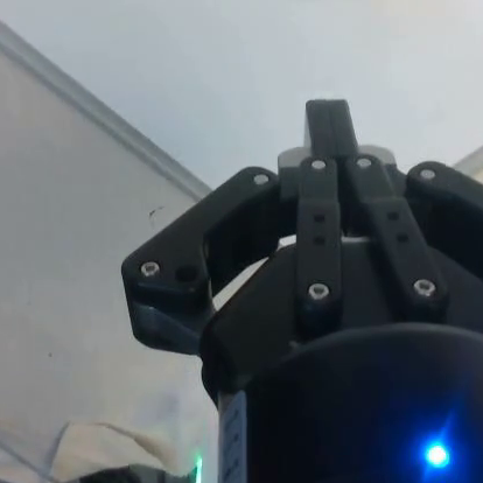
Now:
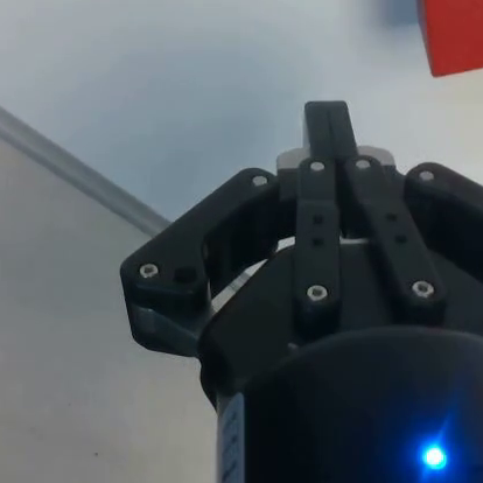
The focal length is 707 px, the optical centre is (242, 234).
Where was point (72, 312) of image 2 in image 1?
[36, 209]
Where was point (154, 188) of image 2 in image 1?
[113, 90]
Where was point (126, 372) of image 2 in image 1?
[80, 270]
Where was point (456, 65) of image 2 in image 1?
out of view
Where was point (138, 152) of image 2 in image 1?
[101, 56]
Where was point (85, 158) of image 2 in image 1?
[57, 60]
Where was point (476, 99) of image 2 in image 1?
[372, 21]
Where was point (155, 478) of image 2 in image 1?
[101, 380]
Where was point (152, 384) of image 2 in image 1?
[103, 282]
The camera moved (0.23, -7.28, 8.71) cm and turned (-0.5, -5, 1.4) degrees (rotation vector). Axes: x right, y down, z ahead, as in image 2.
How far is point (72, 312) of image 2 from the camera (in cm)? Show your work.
Match in image 1: (36, 209)
Lens distortion: small
With the camera's turn undone = (36, 209) rotated by (0.5, 5, -1.4) degrees = (101, 208)
Parallax in y = 208 - 312 = -104 px
Pixels from centre = 208 - 234 = -26 px
Depth = (focal length · move down - pixels from centre · move ahead) / parallax = (707 · (-7.28) - (-26) · 8.71) / (-104) = (-5146.96 - (-226.46)) / (-104) = -4920.5 / (-104) = 47.3 cm
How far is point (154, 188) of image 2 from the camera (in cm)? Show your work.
Match in image 1: (113, 90)
Lens distortion: small
With the camera's turn undone = (113, 90) rotated by (0.5, 5, -1.4) degrees = (172, 88)
Parallax in y = 88 - 188 = -100 px
Pixels from centre = 88 - 234 = -146 px
Depth = (focal length · move down - pixels from centre · move ahead) / parallax = (707 · (-7.28) - (-146) · 8.71) / (-100) = (-5146.96 - (-1271.66)) / (-100) = -3875.3 / (-100) = 38.8 cm
